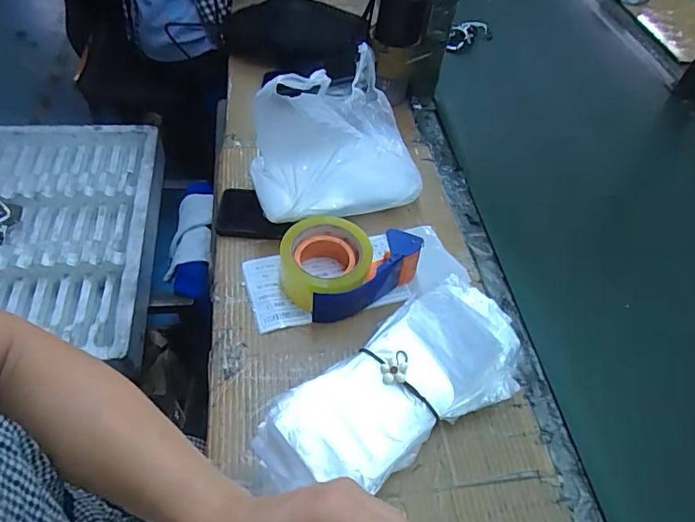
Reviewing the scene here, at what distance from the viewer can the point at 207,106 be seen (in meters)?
1.229

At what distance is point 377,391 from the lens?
455 mm

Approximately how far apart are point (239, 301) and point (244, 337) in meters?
0.049

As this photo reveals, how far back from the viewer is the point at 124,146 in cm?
100.8

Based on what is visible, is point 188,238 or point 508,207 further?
point 508,207

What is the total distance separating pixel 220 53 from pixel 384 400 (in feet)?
2.987

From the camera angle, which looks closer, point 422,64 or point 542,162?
point 422,64

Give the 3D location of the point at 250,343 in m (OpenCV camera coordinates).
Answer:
(-0.104, 0.089, 0.510)

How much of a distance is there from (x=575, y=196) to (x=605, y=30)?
37.0 cm

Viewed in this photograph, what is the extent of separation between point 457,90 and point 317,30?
0.325 m

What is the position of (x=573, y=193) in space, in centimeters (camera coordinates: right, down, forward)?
(55.2, -16.4, 116.1)

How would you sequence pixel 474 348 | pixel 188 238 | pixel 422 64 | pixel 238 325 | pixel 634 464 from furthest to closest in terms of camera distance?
pixel 188 238, pixel 422 64, pixel 634 464, pixel 238 325, pixel 474 348

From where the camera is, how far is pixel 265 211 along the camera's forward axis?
59.5cm

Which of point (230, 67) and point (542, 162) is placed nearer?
point (230, 67)

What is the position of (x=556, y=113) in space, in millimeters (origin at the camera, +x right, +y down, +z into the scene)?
(473, -335, 1078)

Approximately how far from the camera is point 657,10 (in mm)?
1129

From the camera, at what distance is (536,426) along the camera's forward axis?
483 millimetres

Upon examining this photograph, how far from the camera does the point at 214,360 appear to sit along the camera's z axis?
0.498 meters

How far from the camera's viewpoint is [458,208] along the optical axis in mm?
680

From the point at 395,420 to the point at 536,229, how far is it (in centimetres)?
94.3

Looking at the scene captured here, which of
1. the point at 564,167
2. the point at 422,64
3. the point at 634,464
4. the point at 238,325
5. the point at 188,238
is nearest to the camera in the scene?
the point at 238,325

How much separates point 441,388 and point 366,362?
7.8 cm

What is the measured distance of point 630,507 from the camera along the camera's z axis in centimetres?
58.1
